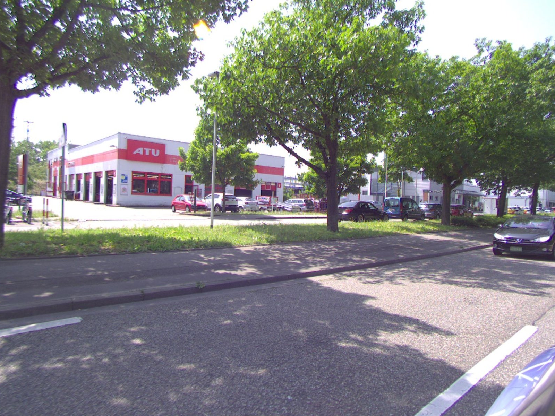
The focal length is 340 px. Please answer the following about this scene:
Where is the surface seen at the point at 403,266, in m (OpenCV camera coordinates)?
(3.21, 1.44, 9.13)

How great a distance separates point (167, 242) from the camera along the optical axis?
29.7 feet

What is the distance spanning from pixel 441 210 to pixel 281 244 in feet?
73.1

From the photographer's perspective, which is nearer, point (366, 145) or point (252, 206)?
point (366, 145)

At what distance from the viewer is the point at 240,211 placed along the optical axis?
1107 inches

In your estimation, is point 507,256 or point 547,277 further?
point 507,256

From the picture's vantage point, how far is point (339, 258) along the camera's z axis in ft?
29.9

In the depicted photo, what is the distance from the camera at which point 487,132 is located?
1997 cm

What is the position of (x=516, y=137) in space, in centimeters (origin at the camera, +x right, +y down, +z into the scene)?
(1457, -415, 2219)

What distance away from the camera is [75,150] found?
148 ft

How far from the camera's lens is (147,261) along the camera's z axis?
7310 mm

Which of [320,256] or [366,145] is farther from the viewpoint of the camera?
[366,145]

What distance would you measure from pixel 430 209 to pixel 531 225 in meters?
17.1

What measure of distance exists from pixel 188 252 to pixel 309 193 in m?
26.1

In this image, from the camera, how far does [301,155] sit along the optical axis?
15.0 m

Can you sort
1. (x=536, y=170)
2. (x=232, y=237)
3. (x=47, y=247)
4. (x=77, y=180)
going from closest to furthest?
(x=47, y=247)
(x=232, y=237)
(x=536, y=170)
(x=77, y=180)

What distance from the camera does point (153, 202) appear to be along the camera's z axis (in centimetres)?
3546

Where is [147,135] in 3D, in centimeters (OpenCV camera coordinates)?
(-1390, -745, 3576)

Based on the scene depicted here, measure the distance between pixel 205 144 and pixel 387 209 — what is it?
13801 mm

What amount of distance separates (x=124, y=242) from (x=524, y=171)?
35298mm

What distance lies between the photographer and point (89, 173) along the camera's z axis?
131ft

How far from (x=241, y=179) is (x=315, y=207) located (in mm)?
14039

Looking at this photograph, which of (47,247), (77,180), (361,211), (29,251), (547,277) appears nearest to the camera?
(29,251)
